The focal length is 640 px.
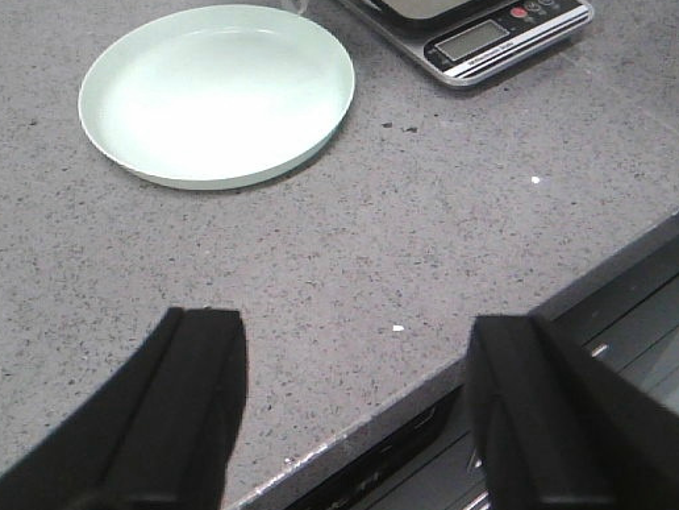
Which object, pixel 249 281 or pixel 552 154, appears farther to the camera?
pixel 552 154

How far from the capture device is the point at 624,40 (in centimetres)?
48.3

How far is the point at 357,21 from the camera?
50.4 centimetres

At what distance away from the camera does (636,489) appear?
0.246ft

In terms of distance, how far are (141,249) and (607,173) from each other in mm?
289

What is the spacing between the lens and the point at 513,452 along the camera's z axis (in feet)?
0.29

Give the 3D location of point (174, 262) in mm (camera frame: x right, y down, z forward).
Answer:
(-94, 4, 372)

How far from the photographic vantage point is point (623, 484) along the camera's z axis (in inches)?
3.06

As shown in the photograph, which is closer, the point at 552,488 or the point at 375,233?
the point at 552,488

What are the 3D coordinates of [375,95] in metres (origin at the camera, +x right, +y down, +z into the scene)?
(0.026, -0.113, 0.452)

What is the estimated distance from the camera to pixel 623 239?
0.37 m

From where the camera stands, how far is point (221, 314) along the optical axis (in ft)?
0.36

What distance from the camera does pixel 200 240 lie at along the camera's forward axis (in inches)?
15.00

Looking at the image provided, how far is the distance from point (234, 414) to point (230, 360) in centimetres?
1.2

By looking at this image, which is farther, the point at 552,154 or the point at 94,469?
the point at 552,154

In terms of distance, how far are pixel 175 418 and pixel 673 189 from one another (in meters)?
0.39

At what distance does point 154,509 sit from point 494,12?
46.8 cm

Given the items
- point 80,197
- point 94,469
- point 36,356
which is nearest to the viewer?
point 94,469

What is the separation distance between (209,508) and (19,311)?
0.999 feet

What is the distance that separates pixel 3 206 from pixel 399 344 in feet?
0.84

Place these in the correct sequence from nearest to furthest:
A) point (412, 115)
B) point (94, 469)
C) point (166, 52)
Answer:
point (94, 469) < point (412, 115) < point (166, 52)

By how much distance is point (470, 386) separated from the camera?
11.3cm

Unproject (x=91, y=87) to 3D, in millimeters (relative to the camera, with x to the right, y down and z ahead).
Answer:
(-169, -114, 440)
